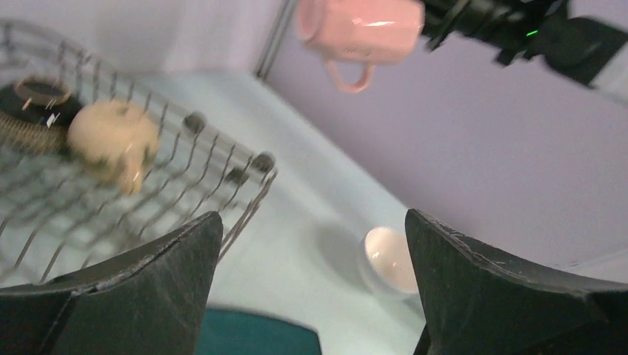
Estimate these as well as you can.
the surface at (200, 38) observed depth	68.7 centimetres.
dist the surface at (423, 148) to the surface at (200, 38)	56.5 centimetres.
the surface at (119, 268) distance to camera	8.1 centimetres.
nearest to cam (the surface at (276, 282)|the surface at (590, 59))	The surface at (590, 59).
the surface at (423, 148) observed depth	76.1 centimetres.
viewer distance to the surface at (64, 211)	37.4 centimetres.
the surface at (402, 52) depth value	34.0 centimetres.
